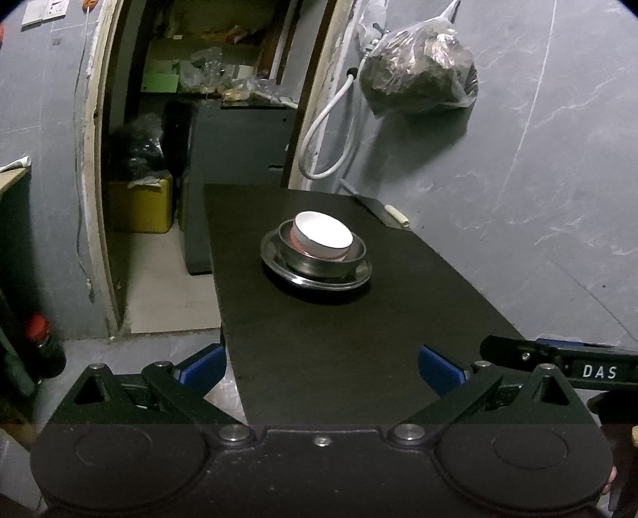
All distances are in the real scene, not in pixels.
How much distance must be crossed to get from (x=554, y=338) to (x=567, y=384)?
18.95 inches

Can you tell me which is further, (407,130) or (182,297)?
(182,297)

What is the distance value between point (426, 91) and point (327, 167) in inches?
21.12

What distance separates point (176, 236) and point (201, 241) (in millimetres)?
461

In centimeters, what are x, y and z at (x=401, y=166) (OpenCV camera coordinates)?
(21.5, -29.0, 74.9)

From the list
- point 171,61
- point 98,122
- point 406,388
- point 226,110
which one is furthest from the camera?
point 171,61

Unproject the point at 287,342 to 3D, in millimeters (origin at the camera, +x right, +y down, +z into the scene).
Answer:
(-38, 78, 328)

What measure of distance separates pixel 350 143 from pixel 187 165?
76.0 centimetres

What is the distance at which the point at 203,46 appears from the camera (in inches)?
55.68

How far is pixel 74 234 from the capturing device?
736 mm

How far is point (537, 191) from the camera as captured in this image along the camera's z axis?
423mm

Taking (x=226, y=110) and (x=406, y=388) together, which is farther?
(x=226, y=110)

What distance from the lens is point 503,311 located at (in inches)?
19.82

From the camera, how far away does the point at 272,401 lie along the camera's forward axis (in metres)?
0.260

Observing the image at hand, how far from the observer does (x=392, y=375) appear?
0.322 m

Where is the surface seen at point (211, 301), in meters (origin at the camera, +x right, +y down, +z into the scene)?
(-0.540, 0.136, 1.393)

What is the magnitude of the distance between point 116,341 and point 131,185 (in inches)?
35.84

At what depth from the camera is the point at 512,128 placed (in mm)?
445

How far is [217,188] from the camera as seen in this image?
2.104 feet

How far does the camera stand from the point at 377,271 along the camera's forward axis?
511mm

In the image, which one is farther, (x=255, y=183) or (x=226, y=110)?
(x=255, y=183)

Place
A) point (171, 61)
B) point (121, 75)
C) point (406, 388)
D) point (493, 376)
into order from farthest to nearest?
point (171, 61) → point (121, 75) → point (406, 388) → point (493, 376)

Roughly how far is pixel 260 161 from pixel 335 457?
1.382m
